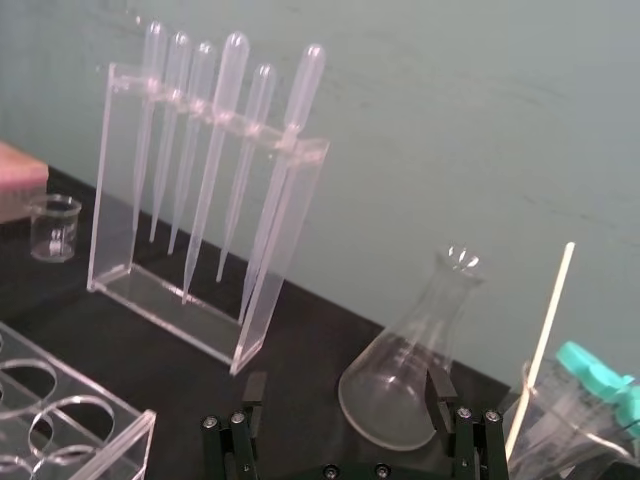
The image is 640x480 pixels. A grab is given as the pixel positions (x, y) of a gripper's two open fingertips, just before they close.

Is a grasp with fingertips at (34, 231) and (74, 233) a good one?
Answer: No

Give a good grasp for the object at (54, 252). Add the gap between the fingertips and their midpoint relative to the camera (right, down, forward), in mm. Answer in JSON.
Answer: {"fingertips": [[13, 231], [92, 234]], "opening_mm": 59, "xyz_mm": [-245, -12, 355]}

